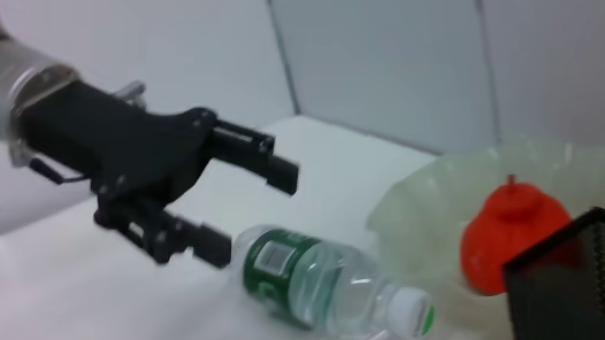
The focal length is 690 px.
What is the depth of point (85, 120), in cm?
40.9
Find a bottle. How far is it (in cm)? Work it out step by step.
Location: (327, 286)
Endpoints: (321, 333), (344, 243)
Apparent size = √((344 - 321)² + (333 - 243)²) = 93 px
True size ≈ 6.4 cm
Depth = focal length × true size / apparent size = 690 × 6.4 / 93 = 47.5 cm
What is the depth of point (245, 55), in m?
0.951
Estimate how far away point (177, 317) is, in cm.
57.0
